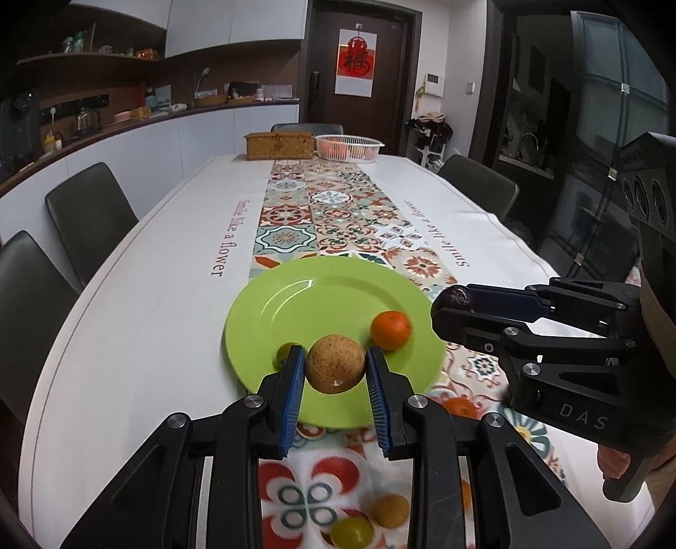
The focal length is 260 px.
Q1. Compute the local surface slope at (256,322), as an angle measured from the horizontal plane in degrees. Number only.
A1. 23

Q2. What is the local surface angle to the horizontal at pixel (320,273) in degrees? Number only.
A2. 19

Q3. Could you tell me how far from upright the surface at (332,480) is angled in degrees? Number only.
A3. 90

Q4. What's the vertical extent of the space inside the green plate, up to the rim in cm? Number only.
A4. 1.6

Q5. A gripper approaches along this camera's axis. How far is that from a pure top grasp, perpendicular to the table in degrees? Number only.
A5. 53

